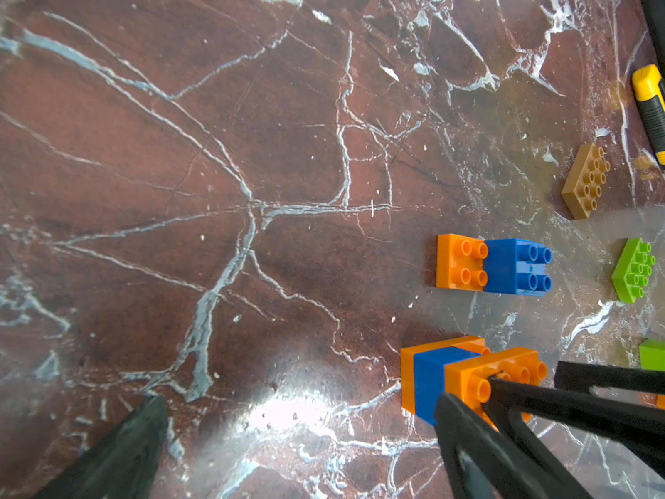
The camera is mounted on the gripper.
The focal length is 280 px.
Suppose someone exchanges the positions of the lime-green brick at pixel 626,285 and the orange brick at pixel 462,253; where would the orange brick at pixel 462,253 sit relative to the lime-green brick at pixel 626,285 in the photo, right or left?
Right.
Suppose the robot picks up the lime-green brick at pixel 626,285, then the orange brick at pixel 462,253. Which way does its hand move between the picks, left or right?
Left.
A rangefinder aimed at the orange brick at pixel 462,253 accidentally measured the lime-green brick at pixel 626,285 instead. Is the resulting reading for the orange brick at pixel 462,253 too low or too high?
Too high.
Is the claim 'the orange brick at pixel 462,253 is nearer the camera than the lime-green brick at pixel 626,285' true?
Yes.
